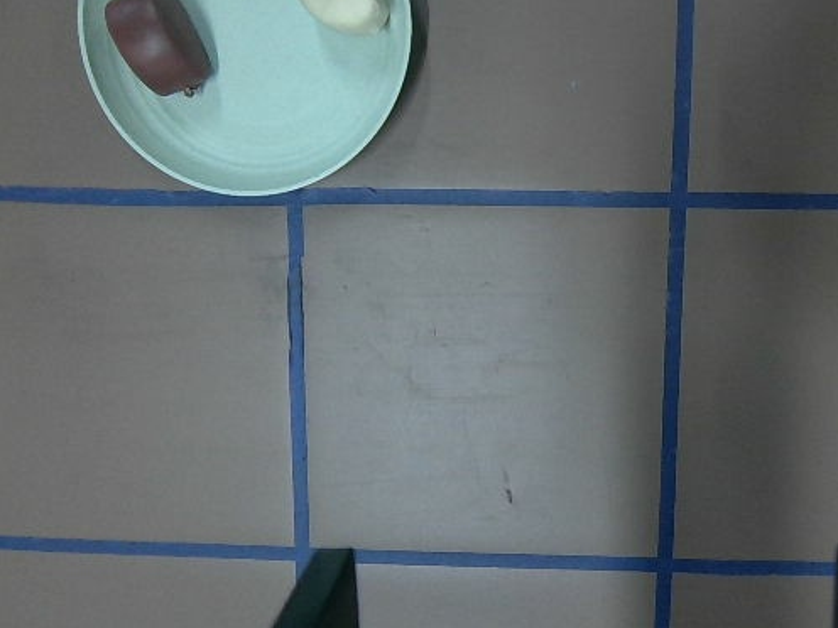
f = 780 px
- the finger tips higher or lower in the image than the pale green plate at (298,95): lower
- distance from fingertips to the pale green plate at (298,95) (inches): 15.7
